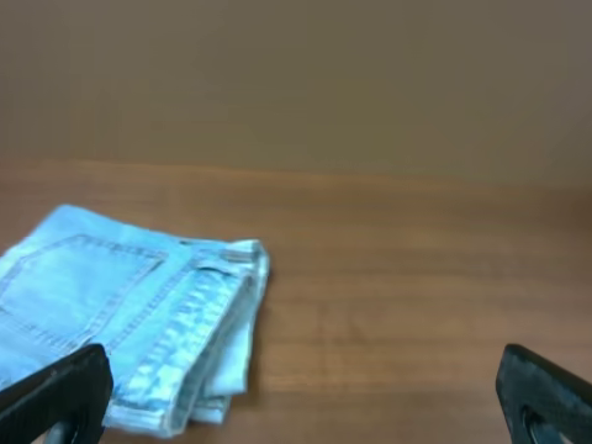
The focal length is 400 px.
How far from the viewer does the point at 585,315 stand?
461 millimetres

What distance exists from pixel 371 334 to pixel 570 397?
1.163ft

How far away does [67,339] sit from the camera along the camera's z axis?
328 mm

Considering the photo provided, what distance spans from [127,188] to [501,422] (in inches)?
20.91

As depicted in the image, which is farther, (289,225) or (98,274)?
(289,225)

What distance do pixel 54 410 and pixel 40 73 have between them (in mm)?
597

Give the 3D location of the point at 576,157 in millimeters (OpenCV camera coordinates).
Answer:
(478, -110, 661)

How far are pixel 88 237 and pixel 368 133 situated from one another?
1.346 feet

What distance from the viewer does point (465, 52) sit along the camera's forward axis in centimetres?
54.4

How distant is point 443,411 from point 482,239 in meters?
0.288

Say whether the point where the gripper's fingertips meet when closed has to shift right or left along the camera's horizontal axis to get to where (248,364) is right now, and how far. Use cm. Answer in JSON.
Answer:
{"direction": "left", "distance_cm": 4.6}

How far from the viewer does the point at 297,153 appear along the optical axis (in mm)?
633

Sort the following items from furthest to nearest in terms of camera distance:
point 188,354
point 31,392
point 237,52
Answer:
point 237,52, point 188,354, point 31,392

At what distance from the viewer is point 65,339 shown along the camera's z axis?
327 mm

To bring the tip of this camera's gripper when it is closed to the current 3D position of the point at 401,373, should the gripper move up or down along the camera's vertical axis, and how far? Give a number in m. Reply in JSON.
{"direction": "down", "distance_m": 0.110}

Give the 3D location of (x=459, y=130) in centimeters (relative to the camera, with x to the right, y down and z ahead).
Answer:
(25.6, -14.4, 61.9)

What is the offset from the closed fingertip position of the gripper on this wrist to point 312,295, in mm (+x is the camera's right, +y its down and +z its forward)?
(17, 48, 352)

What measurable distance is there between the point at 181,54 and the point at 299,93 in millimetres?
164

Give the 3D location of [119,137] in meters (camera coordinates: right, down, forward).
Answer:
(-0.263, -0.126, 0.602)

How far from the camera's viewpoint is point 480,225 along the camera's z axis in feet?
1.930

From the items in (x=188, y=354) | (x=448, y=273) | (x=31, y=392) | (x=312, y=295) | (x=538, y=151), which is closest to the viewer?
(x=31, y=392)

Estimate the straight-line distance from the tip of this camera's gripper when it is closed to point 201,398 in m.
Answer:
0.265

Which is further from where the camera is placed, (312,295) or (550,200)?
(550,200)

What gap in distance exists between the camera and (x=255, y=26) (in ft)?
1.684

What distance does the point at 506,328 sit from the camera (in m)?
0.434

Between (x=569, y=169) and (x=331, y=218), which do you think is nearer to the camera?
(x=331, y=218)

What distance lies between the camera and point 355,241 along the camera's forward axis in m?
0.531
